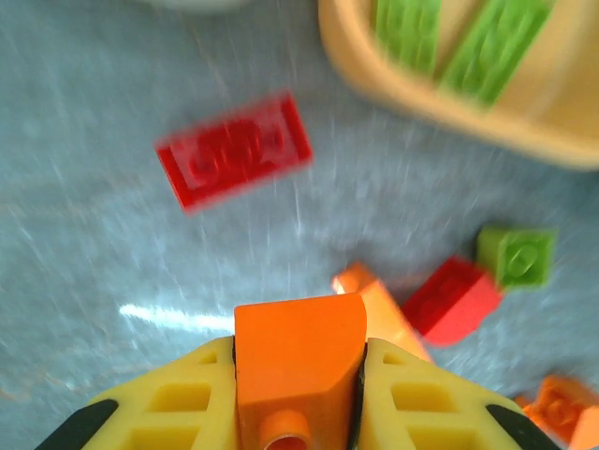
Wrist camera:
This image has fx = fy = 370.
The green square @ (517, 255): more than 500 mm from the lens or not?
Nope.

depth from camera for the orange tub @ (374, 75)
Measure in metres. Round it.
0.13 m.

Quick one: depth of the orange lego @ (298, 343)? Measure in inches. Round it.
3 in.

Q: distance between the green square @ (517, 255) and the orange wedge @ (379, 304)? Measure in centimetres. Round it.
9 cm.

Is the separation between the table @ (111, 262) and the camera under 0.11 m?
Nope.

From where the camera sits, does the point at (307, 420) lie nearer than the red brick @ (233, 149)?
Yep.

